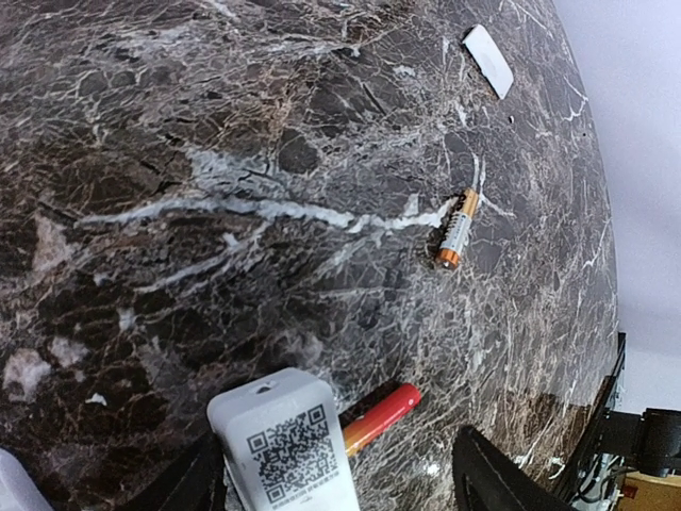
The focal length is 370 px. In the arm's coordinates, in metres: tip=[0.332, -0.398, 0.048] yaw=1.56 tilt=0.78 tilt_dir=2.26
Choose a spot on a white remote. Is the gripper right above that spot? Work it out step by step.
White remote: at (275, 425)
Where the gripper would land: (318, 438)
Error right in the picture ≈ -0.014 m
Error up in the picture ≈ 0.008 m
Picture right, in the arm's axes = (cos(yaw), sin(yaw)) = (cos(1.56), sin(1.56)) = (0.011, 1.000)
Picture up, in the arm's axes = (-sin(yaw), cos(yaw)) = (-1.000, 0.011)
Move = error right · picture right + error up · picture up = -0.014 · (0.011, 1.000) + 0.008 · (-1.000, 0.011) = (-0.008, -0.014) m
Target = tip + move = (0.332, -0.398) + (-0.008, -0.014) = (0.324, -0.412) m
Distance to move = √((-0.008)² + (-0.014)²) = 0.016 m
Lined up (within 0.02 m)? 0.016 < 0.02, so yes
